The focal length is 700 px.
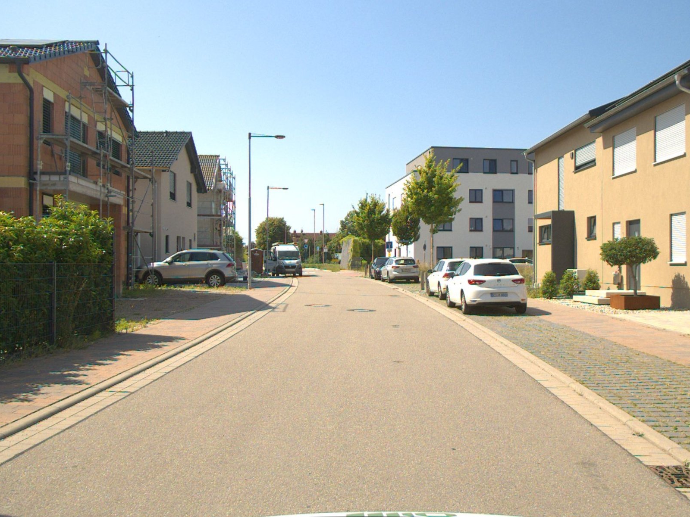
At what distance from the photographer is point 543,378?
9.08 metres

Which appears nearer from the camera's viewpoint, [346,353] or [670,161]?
[346,353]

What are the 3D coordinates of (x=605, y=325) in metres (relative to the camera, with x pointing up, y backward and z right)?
(-1.40, -15.13, 5.72)

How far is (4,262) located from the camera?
31.3ft

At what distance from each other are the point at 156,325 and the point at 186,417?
7.98 m

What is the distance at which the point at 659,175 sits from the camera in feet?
67.3

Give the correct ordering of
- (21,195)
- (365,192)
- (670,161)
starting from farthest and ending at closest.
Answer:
(365,192) > (670,161) > (21,195)

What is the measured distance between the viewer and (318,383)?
854 cm

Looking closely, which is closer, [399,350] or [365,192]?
[399,350]

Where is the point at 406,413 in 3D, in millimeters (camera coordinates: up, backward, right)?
(-1469, -6897, 607)

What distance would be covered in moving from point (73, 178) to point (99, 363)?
10533 mm

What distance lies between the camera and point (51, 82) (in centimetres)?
1970

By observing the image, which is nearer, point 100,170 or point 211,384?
point 211,384

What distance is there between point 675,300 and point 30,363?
56.0 feet

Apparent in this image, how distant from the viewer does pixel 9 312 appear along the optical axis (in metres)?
9.35

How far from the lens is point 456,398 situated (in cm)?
773

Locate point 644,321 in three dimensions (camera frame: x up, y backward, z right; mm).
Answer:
(-1377, -15710, 6826)

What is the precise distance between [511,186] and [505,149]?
12.2 ft

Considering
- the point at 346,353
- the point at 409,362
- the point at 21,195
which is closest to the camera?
the point at 409,362

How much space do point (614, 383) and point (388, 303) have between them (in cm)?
1461

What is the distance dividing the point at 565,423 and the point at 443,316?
1206 cm

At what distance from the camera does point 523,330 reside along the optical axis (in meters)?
14.7

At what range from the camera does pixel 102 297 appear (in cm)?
1238
